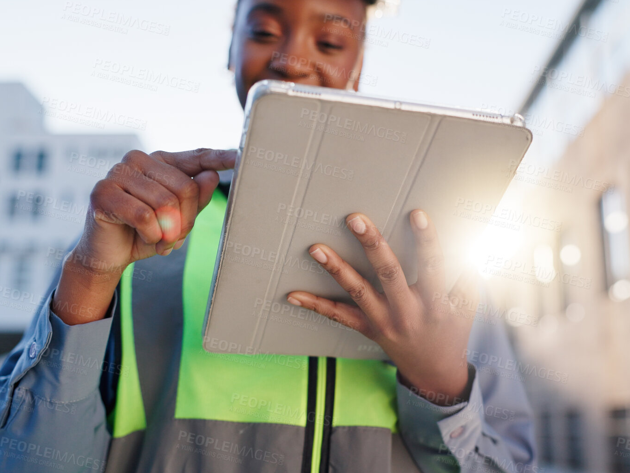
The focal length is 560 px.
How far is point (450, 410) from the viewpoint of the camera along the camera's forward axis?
1.28m

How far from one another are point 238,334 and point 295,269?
0.22m

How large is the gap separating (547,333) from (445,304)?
54.5ft

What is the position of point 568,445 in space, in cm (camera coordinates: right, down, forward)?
(668, 549, 1466)

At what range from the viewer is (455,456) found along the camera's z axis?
129cm

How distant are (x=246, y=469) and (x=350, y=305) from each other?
46 centimetres

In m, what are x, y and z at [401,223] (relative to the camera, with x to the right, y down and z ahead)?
(0.17, -0.02, 1.07)

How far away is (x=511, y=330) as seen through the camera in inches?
767

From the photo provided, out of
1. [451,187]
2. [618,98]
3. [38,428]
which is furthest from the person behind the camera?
[618,98]

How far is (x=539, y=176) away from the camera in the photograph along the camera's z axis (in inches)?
682

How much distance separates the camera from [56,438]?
3.95 ft

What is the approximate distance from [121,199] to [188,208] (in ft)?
0.38

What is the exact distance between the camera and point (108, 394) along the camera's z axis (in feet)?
4.49

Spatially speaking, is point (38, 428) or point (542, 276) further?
point (542, 276)

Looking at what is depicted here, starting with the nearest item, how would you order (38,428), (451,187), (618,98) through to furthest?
1. (451,187)
2. (38,428)
3. (618,98)

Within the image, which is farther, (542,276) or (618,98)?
(542,276)

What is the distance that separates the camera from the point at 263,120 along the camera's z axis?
0.87m

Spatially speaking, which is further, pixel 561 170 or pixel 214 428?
pixel 561 170

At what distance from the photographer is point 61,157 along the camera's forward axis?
4001cm

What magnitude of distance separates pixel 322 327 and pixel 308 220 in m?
0.30

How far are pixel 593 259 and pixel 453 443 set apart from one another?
512 inches

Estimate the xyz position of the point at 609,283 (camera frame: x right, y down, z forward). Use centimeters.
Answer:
(656, 106, 1239)

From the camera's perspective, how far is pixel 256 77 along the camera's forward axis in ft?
5.02
